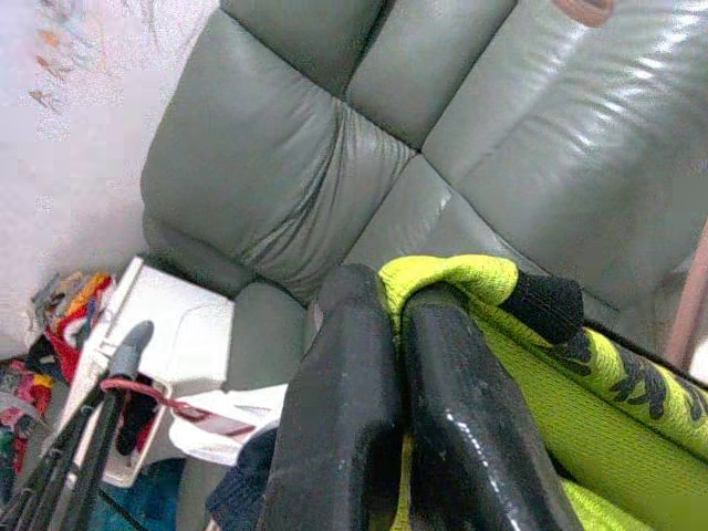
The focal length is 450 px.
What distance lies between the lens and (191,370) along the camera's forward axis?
95.4 cm

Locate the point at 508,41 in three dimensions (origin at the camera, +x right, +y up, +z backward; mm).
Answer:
(288, 420, -846)

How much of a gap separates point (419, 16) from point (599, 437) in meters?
1.020

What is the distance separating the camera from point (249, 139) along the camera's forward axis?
1.045 m

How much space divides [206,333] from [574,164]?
33.81 inches

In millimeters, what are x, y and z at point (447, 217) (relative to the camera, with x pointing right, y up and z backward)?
(157, 79, -777)

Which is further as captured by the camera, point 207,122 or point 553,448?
point 207,122

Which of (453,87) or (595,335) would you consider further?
(453,87)

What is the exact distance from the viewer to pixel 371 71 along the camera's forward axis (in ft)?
3.359

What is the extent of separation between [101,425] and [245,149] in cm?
77.3

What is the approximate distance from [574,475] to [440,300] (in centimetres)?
6.7

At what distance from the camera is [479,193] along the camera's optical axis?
728 millimetres

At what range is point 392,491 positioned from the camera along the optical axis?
6.0 cm

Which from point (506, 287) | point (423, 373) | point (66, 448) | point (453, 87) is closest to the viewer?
point (423, 373)

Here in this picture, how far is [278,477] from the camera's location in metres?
0.057

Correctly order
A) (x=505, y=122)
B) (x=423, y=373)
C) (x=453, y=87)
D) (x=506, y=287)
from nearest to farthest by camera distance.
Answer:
1. (x=423, y=373)
2. (x=506, y=287)
3. (x=505, y=122)
4. (x=453, y=87)

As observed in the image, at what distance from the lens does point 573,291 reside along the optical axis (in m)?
0.097

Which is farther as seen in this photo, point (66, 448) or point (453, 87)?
point (453, 87)

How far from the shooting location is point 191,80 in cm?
104.0

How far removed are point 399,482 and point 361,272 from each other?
0.129 feet

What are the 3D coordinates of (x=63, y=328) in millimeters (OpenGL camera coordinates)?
(-883, -196, -1344)

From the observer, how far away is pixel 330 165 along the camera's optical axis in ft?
3.489

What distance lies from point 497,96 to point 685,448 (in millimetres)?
793
